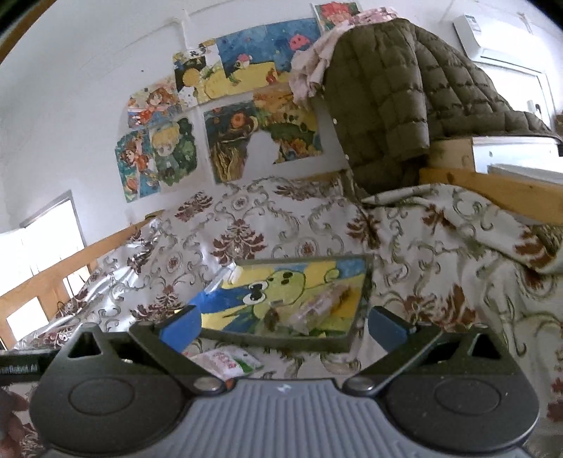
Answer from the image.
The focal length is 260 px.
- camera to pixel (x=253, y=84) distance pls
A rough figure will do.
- 1.06 meters or so.
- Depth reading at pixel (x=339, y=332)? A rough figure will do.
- Looks like 0.39 meters.
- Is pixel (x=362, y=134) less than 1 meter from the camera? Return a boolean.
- True
